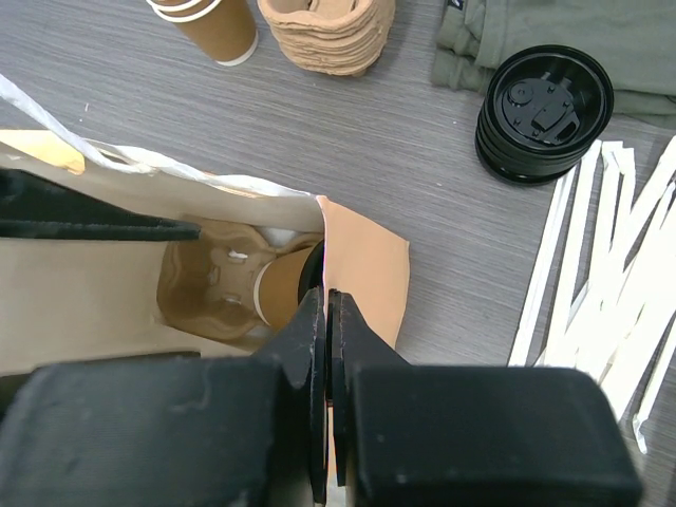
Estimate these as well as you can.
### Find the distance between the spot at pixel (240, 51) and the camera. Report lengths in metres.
0.451

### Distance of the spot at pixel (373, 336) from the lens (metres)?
0.100

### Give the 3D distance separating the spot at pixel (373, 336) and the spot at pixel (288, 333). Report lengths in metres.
0.021

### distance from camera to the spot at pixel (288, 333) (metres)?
0.102

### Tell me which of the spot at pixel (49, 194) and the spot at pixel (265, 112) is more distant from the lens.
spot at pixel (265, 112)

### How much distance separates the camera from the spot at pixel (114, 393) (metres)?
0.033

